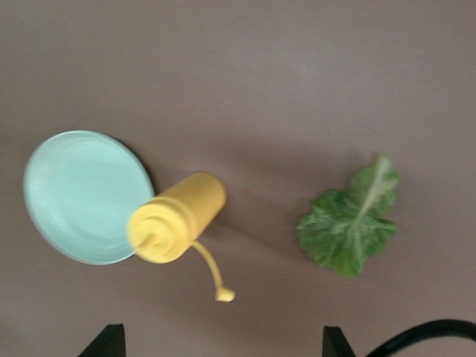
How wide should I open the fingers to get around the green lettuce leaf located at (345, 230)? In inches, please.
4.0
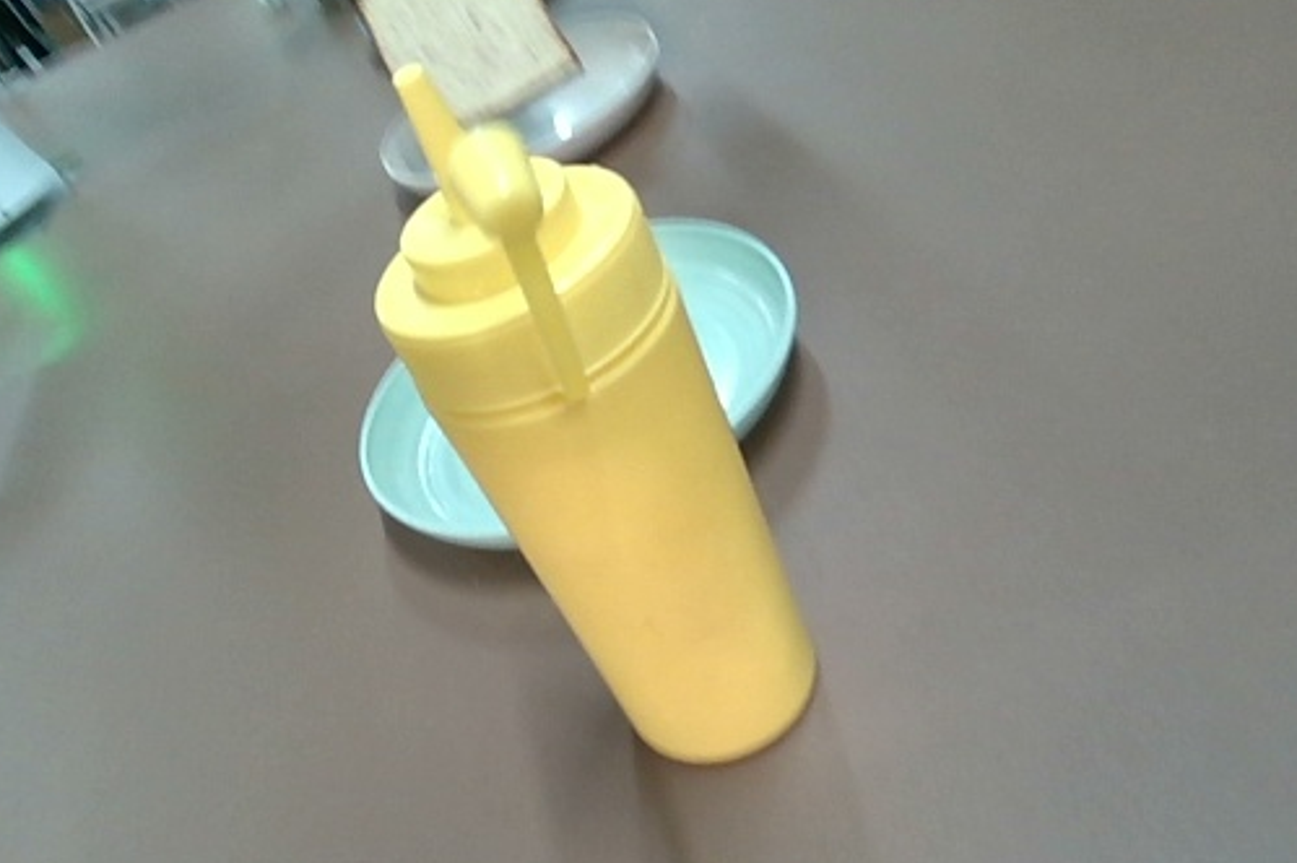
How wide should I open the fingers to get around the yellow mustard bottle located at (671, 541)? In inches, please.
2.2
